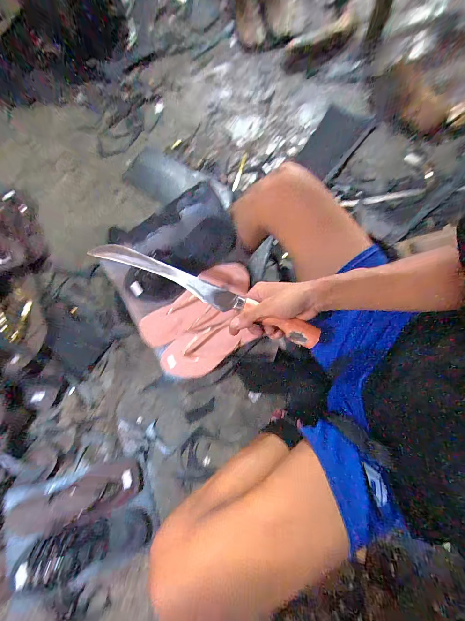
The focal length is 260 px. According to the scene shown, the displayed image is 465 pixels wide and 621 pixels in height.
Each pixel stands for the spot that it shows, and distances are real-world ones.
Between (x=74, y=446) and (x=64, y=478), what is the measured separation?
59 mm

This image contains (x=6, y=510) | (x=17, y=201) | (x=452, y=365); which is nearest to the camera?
(x=452, y=365)

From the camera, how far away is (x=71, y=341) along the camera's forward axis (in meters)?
0.60

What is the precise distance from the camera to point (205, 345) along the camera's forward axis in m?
0.55

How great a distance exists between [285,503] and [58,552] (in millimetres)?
402

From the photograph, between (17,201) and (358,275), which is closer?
(358,275)

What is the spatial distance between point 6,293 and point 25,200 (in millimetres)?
267

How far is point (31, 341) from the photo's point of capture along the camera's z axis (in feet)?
1.87

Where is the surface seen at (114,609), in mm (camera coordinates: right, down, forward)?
(-216, 548, 415)

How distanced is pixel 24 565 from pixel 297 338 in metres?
0.60

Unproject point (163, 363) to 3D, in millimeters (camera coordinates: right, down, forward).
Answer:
(-153, 120, 562)

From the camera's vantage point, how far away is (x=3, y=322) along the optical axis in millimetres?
556

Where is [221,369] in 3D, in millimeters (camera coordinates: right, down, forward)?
(-26, 130, 554)

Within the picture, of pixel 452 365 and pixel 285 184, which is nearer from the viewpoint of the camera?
pixel 452 365

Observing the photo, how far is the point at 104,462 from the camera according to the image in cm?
48.4

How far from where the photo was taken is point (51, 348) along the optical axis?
1.917ft

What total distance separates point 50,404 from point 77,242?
40.0cm

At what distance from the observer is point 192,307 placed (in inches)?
20.88

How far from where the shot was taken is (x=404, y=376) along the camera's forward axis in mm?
390

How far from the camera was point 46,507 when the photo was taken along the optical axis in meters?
0.44

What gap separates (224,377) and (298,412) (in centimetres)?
18.6

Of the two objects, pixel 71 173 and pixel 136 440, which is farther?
pixel 71 173

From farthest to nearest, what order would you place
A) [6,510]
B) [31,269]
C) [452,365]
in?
[31,269], [6,510], [452,365]
